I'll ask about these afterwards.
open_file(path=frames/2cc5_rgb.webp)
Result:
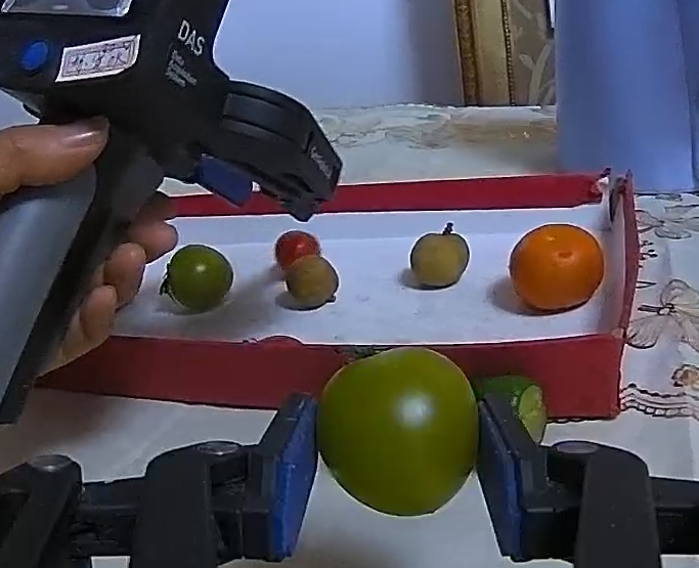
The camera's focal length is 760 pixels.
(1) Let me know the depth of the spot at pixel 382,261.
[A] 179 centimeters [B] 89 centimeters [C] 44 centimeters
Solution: [C]
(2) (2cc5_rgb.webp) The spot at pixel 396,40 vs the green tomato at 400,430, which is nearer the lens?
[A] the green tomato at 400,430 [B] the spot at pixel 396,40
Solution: [A]
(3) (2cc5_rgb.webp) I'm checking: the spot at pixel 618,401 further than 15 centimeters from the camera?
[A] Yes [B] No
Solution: [A]
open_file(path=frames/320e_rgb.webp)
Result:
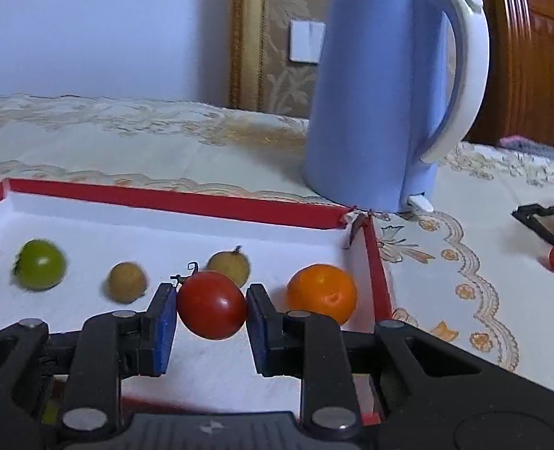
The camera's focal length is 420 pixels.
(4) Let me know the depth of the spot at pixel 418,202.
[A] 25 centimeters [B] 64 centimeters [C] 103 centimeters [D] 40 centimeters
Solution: [D]
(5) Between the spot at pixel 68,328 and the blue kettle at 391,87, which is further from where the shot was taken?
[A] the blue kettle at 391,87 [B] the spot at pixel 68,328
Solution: [A]
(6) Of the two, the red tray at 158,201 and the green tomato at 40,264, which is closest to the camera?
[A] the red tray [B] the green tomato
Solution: [B]
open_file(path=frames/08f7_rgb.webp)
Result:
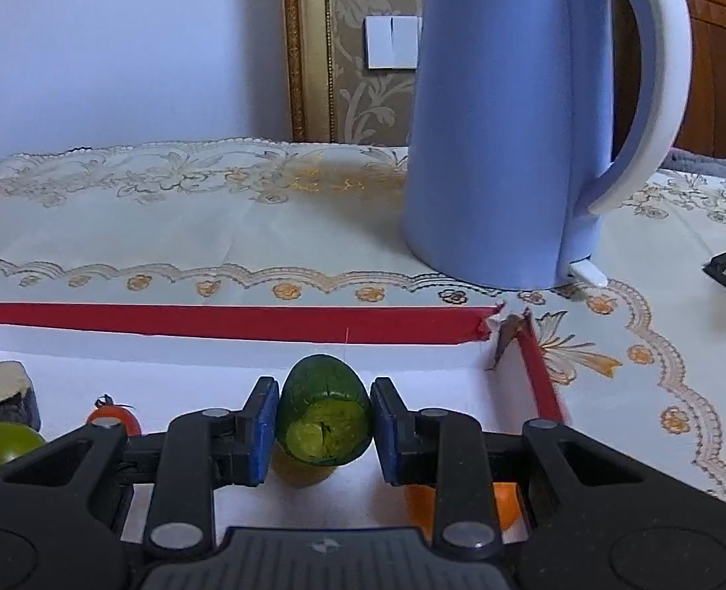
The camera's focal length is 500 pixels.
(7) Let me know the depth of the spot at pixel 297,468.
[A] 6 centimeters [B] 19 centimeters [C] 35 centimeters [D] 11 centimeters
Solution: [B]
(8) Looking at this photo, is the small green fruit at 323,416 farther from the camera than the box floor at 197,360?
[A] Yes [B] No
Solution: [B]
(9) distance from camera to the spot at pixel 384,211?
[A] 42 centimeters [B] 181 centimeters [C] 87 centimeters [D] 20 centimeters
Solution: [A]
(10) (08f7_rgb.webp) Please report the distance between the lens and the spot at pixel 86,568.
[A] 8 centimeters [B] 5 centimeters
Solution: [B]
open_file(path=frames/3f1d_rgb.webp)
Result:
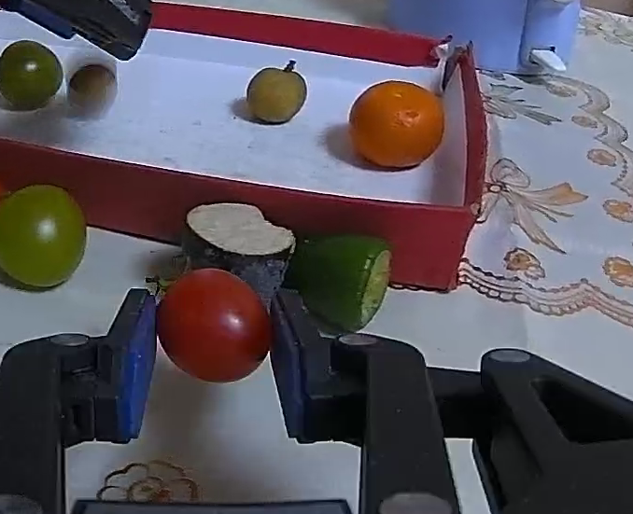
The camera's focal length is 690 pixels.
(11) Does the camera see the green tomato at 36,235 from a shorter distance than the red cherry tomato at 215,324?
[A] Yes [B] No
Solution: [B]
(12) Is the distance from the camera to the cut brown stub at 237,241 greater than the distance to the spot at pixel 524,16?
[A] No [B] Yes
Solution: [A]
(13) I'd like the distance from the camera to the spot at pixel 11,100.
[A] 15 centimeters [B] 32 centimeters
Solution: [B]
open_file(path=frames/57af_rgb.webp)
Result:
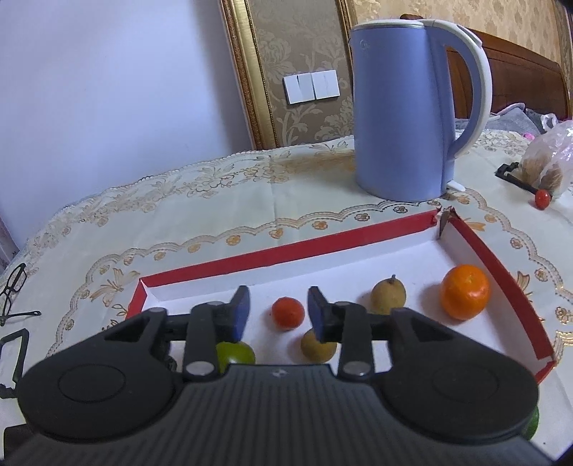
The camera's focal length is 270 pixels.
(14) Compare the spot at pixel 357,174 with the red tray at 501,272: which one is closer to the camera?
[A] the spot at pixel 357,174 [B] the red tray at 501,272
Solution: [B]
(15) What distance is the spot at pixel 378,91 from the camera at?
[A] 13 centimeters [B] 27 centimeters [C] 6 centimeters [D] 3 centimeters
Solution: [B]
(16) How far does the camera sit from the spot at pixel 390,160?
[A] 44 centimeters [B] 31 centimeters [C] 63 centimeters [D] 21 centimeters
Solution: [B]
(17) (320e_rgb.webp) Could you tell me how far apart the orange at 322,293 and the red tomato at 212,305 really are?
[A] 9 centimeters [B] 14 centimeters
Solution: [B]
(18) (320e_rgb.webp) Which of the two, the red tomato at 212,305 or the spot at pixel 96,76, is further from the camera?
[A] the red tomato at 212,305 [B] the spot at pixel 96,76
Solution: [B]
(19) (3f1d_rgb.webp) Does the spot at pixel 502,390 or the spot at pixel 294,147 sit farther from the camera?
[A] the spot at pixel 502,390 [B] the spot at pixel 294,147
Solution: [B]
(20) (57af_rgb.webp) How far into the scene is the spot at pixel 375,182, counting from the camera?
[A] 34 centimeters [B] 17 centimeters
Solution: [A]
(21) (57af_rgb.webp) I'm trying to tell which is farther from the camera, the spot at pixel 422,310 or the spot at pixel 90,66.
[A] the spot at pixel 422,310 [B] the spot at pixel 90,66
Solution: [B]
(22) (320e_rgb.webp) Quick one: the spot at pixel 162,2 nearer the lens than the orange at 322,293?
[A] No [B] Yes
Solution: [A]
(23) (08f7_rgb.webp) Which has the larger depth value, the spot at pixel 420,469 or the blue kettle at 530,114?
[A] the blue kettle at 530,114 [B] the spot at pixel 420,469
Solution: [A]
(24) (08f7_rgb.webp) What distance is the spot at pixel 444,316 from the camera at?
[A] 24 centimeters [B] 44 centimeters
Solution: [A]
